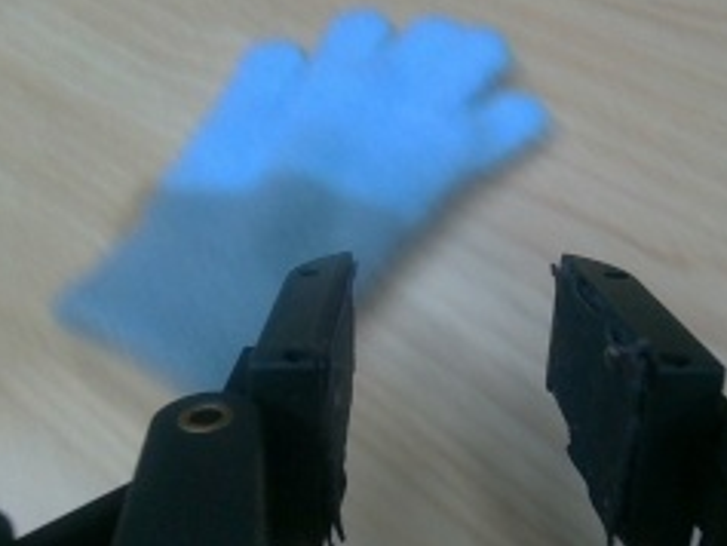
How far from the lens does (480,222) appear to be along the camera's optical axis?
6.80 inches

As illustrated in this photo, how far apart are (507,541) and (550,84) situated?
0.411ft

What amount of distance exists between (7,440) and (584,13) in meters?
0.197

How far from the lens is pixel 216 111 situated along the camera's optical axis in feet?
0.624

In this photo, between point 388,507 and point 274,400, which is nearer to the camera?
point 274,400

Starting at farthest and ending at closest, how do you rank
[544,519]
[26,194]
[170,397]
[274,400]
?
[26,194] → [170,397] → [544,519] → [274,400]

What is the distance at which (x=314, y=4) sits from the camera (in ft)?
0.706

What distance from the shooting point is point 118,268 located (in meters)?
0.162

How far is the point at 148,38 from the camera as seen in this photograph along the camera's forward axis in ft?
0.709

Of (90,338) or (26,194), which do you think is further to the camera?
(26,194)

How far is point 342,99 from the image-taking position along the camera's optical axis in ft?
0.594

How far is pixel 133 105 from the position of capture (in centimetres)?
20.3

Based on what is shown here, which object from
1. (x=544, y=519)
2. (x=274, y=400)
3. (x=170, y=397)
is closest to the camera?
(x=274, y=400)

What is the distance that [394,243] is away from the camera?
0.168 m

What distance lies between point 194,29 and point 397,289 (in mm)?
114

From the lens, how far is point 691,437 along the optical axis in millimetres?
69

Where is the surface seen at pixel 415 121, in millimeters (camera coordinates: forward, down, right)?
(176, -40, 14)

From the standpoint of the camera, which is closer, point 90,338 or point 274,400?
point 274,400

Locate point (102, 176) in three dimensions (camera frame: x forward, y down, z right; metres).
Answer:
(0.192, -0.027, -0.074)

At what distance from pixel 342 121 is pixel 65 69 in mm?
98

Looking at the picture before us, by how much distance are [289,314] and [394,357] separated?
7.7 cm

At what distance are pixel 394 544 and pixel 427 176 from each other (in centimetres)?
8.8

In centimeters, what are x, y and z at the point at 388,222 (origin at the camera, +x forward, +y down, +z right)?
(16.6, -1.3, 0.6)
